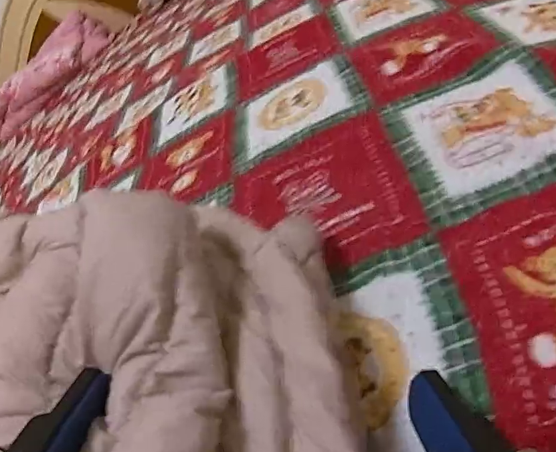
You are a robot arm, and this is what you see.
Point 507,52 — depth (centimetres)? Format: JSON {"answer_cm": 19.3}
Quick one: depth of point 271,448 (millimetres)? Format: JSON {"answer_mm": 91}
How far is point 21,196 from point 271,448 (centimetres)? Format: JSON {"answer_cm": 61.1}
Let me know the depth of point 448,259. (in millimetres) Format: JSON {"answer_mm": 138}
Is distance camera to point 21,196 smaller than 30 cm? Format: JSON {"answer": false}
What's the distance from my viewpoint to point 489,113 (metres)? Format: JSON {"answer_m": 0.171}
